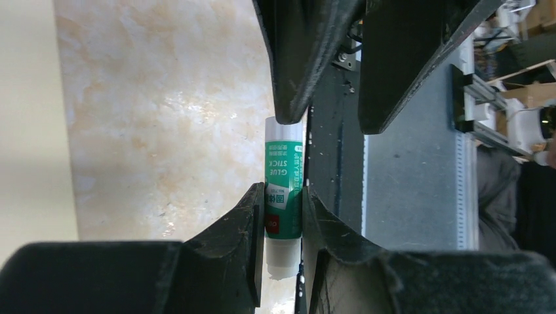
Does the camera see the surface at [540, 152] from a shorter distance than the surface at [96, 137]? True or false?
False
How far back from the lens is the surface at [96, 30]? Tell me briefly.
The surface at [96, 30] has a depth from the camera of 253 mm.
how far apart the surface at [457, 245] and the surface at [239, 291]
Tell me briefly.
The surface at [457, 245] and the surface at [239, 291] sit about 729 mm from each other.
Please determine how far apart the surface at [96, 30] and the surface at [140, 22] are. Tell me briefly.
A string stretched from the surface at [96, 30] to the surface at [140, 22] would measure 41 mm.
